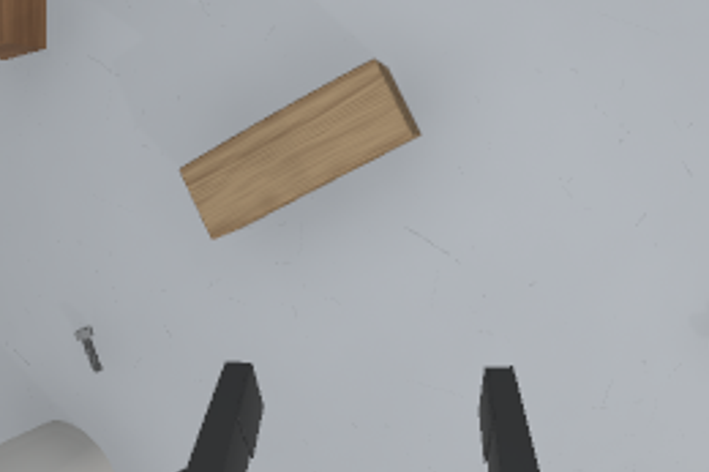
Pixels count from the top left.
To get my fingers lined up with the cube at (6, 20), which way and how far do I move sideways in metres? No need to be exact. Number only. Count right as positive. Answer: -0.16
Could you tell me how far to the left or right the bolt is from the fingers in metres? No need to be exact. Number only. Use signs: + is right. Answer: -0.13
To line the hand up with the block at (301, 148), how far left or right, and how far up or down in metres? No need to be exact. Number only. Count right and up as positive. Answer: [-0.02, 0.03]
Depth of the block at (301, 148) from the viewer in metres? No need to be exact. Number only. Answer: 0.18
